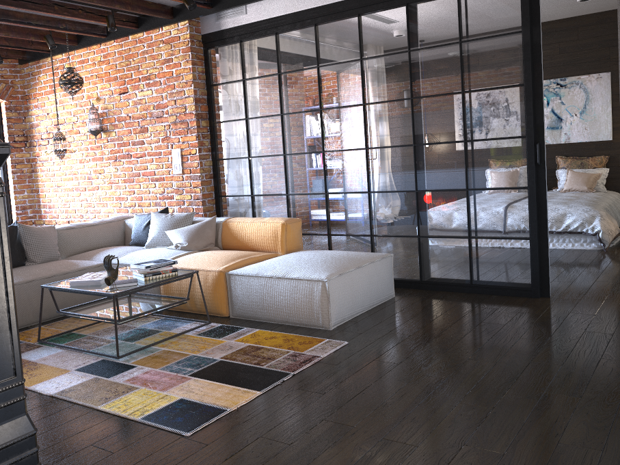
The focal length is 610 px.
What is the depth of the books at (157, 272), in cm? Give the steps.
Edges: (132, 272), (178, 270)
Actual size ≈ 31.4 cm
Apparent size = √((178 − 132)² + (272 − 270)²) = 46 px
Distance = focal length × actual size / apparent size = 610 × 31.4 / 46 = 416.4 cm
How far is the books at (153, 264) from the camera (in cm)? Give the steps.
Edges: (131, 268), (176, 260)
Actual size ≈ 31.4 cm
Apparent size = √((176 − 131)² + (268 − 260)²) = 46 px
Distance = focal length × actual size / apparent size = 610 × 31.4 / 46 = 416.4 cm
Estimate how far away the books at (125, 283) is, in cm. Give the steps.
Edges: (109, 286), (137, 281)
Actual size ≈ 18.4 cm
Apparent size = √((137 − 109)² + (286 − 281)²) = 28 px
Distance = focal length × actual size / apparent size = 610 × 18.4 / 28 = 400.9 cm
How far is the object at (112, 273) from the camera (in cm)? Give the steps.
Edges: (111, 254), (111, 288)
Actual size ≈ 21.4 cm
Apparent size = 288 − 254 = 34 px
Distance = focal length × actual size / apparent size = 610 × 21.4 / 34 = 383.9 cm
